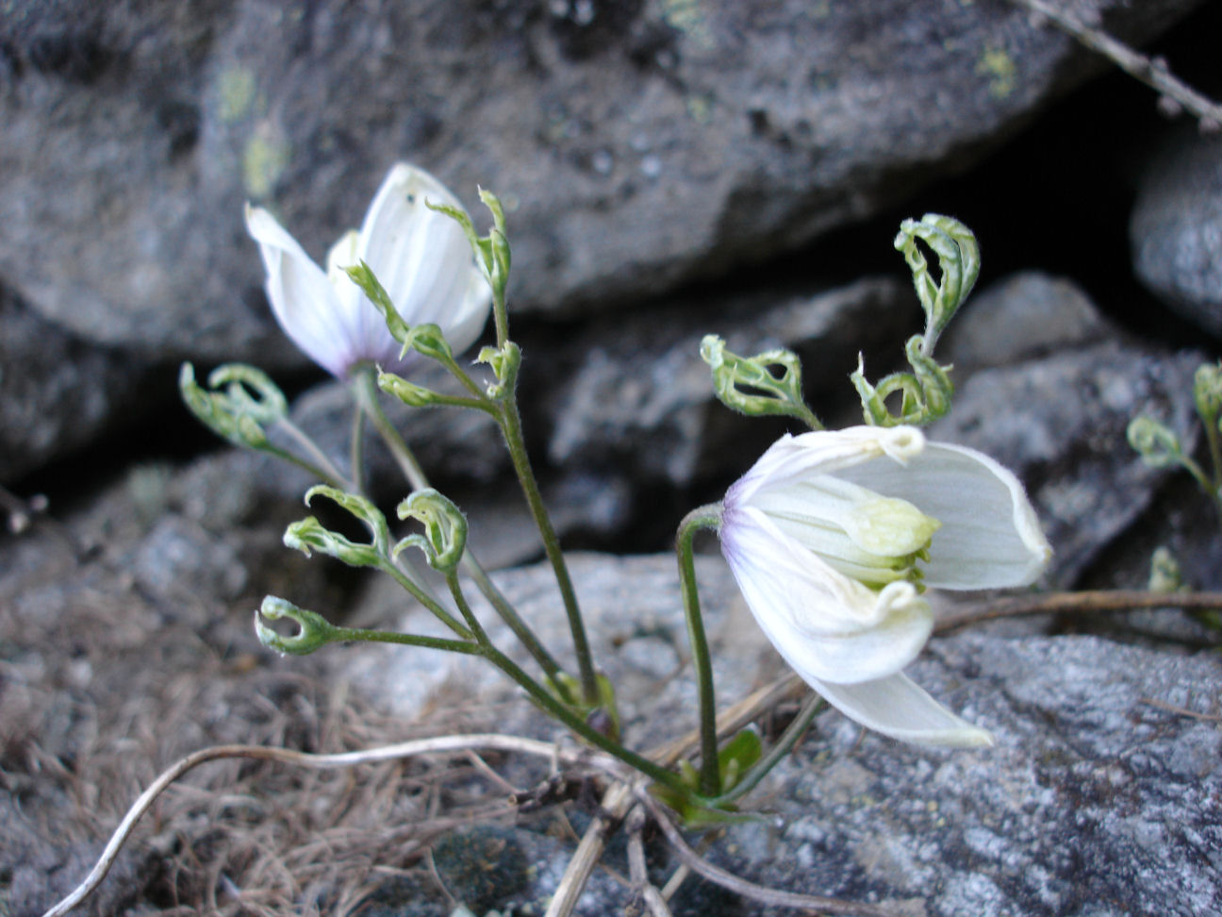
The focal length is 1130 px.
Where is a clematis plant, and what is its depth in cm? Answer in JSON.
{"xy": [772, 525], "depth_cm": 13.5}
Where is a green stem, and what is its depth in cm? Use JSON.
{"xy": [467, 558], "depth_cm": 17.2}
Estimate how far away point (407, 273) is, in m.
0.173
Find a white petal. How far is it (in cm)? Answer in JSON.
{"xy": [966, 516], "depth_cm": 14.1}
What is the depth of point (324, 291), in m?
0.173
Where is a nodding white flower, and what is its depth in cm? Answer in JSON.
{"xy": [872, 561], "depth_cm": 13.2}
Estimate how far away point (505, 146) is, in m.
0.254
